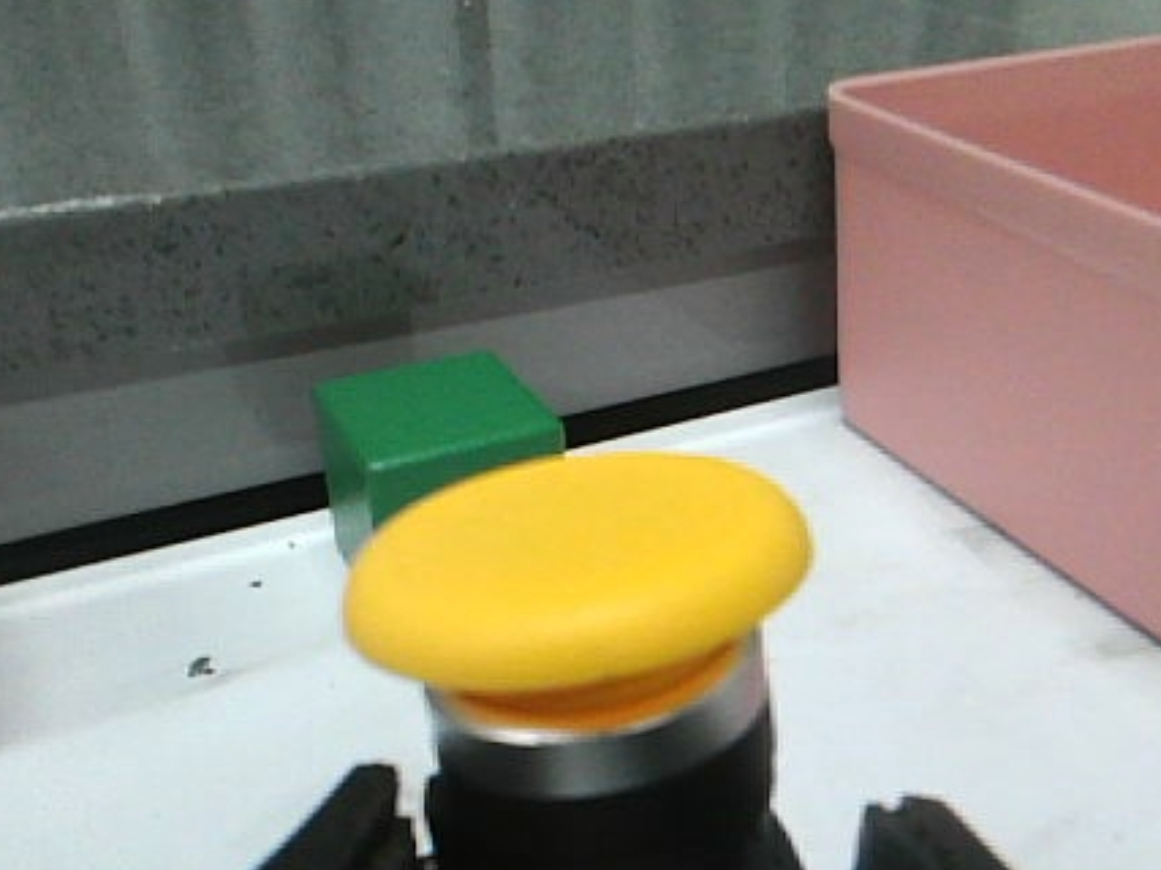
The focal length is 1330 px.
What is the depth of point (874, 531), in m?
0.366
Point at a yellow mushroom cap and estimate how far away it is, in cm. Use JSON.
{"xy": [566, 569], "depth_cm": 10.7}
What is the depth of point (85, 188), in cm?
32.0
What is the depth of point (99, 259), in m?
0.315
